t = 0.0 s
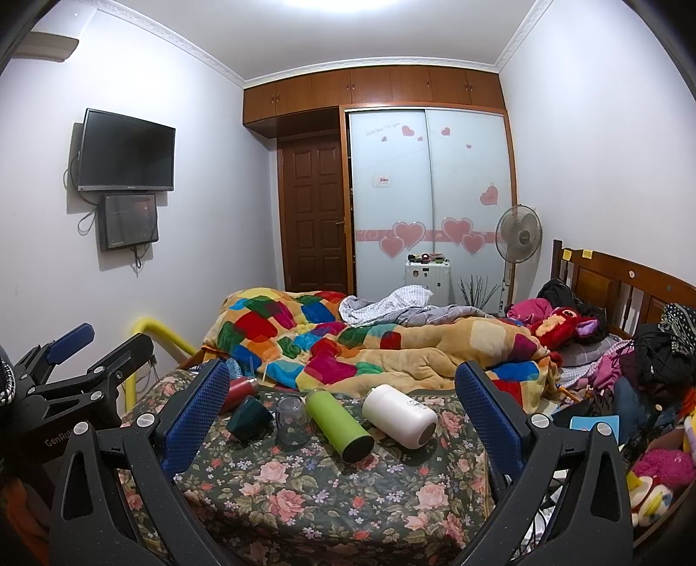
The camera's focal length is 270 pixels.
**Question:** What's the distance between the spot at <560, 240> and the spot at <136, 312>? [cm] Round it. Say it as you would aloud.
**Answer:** two hundred sixty centimetres

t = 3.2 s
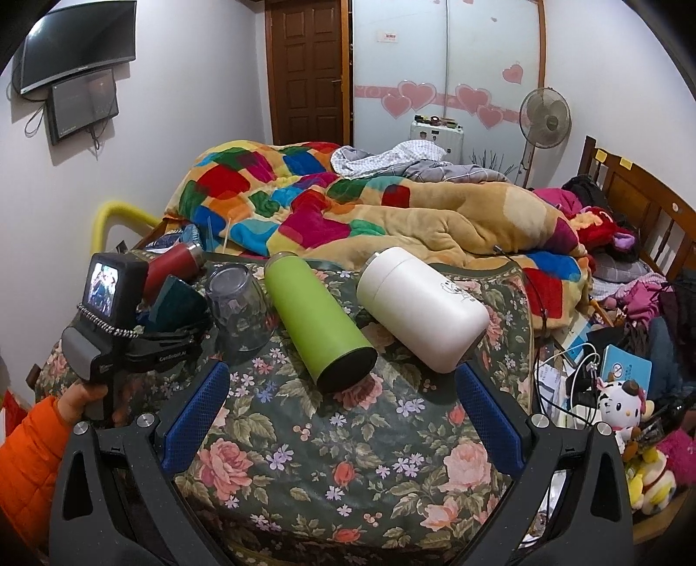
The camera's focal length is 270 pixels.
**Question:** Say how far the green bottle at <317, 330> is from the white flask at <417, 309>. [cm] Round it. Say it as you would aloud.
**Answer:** nine centimetres

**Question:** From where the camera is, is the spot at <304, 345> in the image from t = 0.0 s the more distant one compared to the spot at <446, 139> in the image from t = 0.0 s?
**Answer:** no

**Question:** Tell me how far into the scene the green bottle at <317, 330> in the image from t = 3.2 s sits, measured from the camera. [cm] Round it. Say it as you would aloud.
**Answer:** twenty-four centimetres

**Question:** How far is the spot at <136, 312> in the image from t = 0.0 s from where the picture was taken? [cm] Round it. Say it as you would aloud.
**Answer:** one hundred twenty centimetres

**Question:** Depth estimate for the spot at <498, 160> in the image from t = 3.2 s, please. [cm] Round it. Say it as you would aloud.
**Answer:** one hundred sixty-five centimetres

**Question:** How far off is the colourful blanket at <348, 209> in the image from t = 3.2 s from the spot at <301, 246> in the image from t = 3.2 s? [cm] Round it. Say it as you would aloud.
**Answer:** twenty centimetres

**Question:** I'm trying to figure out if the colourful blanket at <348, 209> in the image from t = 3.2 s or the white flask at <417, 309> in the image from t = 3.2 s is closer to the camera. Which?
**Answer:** the white flask

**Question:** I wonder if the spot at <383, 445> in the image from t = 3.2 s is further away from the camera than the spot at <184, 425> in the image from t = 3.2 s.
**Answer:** yes

